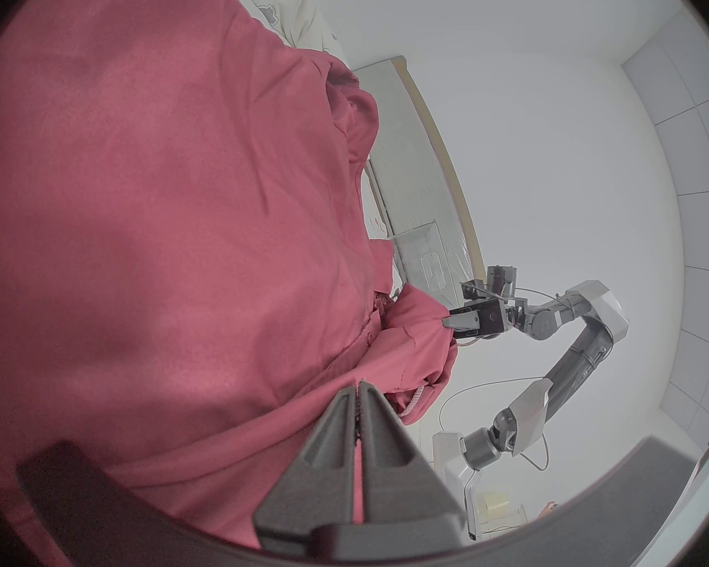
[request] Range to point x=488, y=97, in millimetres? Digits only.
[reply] 814
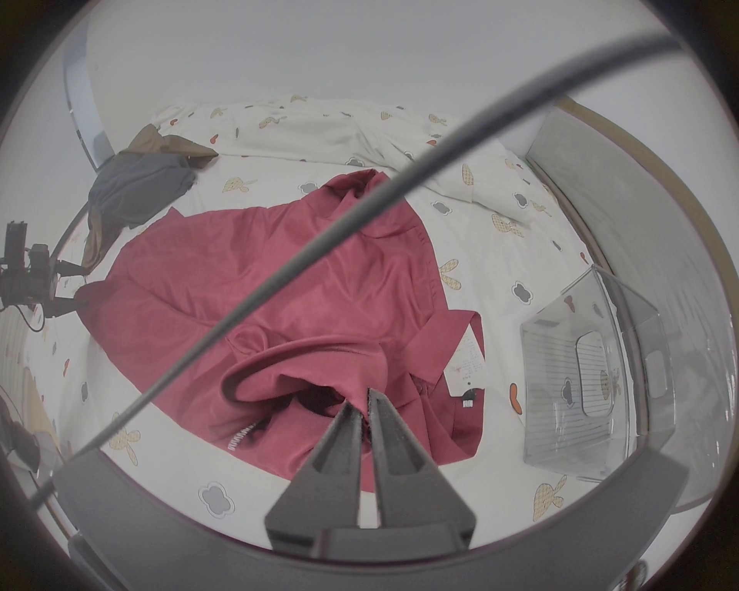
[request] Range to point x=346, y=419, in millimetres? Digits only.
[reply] 70
